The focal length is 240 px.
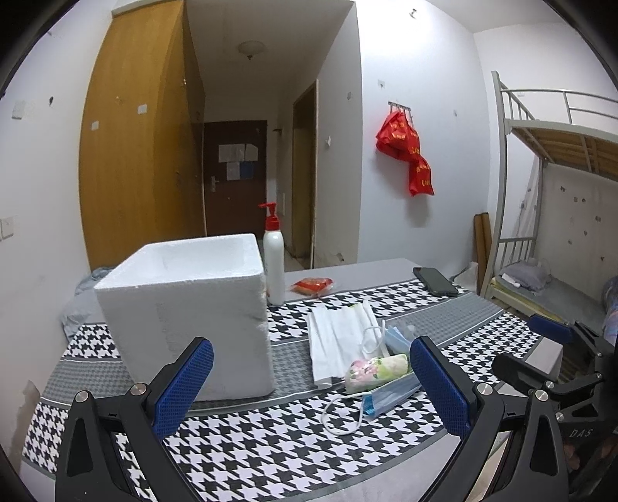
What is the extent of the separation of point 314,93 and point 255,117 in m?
1.850

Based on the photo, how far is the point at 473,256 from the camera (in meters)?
2.038

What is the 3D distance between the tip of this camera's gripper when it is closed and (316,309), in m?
0.216

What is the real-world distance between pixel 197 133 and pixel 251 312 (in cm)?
331.3

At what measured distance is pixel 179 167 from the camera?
173.7cm

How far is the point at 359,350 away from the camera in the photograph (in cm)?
30.6

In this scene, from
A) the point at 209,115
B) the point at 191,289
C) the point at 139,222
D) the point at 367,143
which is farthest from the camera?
the point at 209,115

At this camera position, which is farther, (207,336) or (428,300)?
(428,300)

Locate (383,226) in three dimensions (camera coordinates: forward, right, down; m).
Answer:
(1.548, 0.496, -0.284)

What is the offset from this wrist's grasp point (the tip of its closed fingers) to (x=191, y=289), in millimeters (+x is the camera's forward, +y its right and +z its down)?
(64, -106, -16)

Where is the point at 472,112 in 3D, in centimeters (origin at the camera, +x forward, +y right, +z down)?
(147.3, 152.4, -147.2)

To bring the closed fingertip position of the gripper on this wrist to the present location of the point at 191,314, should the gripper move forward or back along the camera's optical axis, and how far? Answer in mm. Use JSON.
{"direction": "forward", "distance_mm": 71}

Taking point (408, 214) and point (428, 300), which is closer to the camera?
point (428, 300)

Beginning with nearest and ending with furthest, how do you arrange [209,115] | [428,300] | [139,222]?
[428,300]
[139,222]
[209,115]

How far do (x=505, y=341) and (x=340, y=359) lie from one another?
324mm

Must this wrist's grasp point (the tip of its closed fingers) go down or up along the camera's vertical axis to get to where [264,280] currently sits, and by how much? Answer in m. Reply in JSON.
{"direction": "up", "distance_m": 0.024}

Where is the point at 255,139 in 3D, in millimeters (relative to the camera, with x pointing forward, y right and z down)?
(3335, -888, -2066)

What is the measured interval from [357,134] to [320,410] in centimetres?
153.8

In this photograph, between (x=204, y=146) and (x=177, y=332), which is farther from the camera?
(x=204, y=146)

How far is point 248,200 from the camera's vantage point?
366.2 centimetres

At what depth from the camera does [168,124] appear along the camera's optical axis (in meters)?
1.219

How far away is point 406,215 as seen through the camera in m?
1.578

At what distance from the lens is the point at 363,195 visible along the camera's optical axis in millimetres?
1424

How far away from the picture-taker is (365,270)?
648mm

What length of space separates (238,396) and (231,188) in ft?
12.277

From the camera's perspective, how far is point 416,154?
1320mm

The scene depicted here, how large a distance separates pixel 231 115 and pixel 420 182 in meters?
3.182
